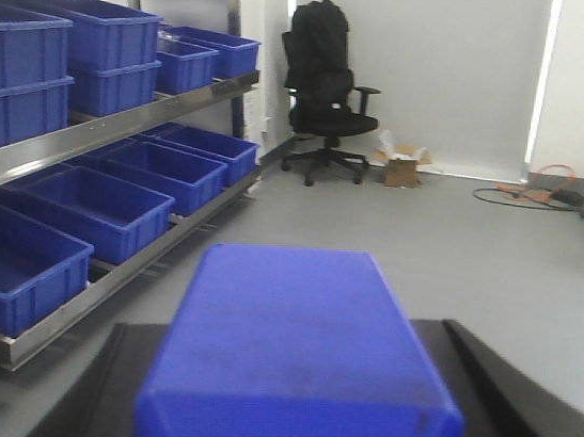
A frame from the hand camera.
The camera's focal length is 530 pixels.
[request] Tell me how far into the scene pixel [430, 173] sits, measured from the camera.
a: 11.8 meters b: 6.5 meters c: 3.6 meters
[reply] c: 3.6 meters
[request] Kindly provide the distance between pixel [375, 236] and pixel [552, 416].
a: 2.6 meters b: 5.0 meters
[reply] a: 2.6 meters
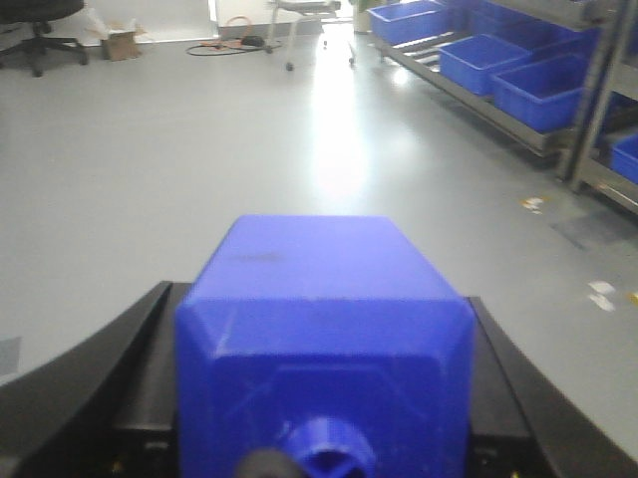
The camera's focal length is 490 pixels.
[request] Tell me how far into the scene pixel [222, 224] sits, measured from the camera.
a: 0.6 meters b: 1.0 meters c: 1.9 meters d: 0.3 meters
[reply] c: 1.9 meters
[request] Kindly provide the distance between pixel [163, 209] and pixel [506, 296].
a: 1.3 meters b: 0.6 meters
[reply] a: 1.3 meters
